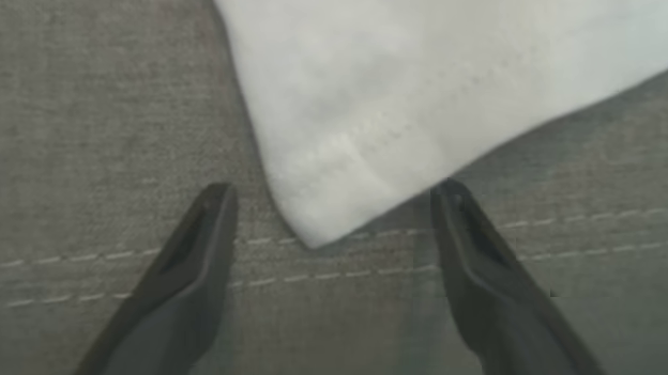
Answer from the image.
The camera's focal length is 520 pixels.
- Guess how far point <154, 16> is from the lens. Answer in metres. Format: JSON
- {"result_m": 0.094}
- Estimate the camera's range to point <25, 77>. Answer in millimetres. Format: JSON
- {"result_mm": 90}
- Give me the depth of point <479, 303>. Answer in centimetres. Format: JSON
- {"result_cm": 8.4}
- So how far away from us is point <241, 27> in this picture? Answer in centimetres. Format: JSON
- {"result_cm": 8.8}
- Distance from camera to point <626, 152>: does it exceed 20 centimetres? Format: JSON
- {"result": false}
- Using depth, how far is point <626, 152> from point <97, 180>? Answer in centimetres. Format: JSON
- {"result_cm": 10.3}
